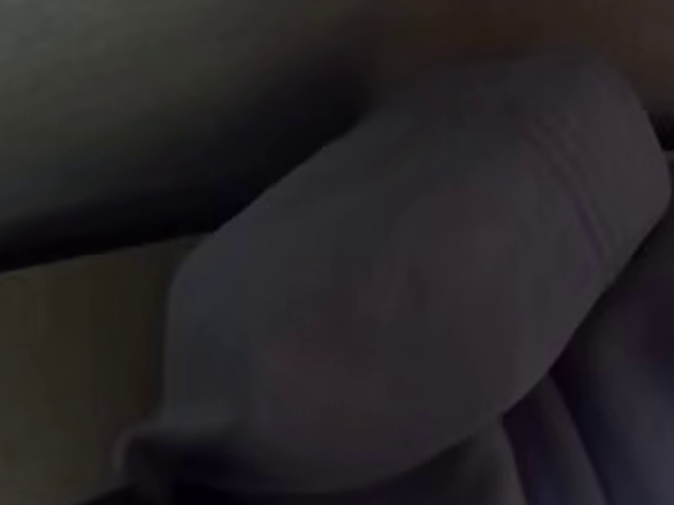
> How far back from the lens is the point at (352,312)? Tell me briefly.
It's about 10.2cm away.
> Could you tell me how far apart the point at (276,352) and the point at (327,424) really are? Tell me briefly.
~1.2cm
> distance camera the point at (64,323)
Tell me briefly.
Estimated at 12.9cm.
